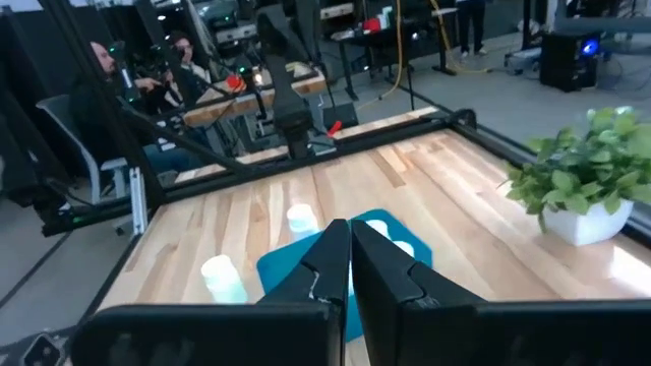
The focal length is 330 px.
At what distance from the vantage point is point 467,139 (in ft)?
2.41

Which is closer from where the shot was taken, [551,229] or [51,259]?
[551,229]

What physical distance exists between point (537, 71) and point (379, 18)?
1.85 metres

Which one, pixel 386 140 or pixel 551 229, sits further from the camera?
pixel 386 140

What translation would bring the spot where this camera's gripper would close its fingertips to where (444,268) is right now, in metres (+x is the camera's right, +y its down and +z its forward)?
(0.144, 0.094, 0.315)

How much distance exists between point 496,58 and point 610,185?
480.1 centimetres

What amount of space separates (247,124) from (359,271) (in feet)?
6.35

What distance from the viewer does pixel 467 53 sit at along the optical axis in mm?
4786

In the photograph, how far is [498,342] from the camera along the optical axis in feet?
0.12

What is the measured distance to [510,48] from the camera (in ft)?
14.95

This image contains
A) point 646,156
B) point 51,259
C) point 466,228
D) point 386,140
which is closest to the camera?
point 646,156

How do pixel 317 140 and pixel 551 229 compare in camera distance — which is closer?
pixel 551 229

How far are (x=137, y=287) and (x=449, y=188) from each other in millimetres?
549

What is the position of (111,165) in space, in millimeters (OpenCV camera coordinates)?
(-1329, -100, 2060)

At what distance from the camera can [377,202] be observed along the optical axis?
23.37 inches

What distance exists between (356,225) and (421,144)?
2.310 ft

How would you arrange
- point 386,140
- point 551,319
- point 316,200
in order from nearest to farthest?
point 551,319 < point 316,200 < point 386,140

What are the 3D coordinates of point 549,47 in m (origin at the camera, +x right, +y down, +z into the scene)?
(2.134, -1.261, 3.083)

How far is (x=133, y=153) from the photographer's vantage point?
727mm

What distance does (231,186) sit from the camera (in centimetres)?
80.0

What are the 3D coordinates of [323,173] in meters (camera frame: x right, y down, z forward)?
(0.001, -0.018, 0.750)

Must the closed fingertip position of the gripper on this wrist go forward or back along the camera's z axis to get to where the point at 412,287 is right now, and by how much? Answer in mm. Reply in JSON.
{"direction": "back", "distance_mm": 45}

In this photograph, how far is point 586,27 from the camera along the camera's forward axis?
114.05 inches

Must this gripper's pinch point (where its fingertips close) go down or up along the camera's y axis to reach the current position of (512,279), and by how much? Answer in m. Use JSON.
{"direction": "down", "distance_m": 0.097}

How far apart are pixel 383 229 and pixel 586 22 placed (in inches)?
145.01

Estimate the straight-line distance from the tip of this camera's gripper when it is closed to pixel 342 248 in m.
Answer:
0.03

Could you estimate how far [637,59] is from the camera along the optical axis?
3.15 metres
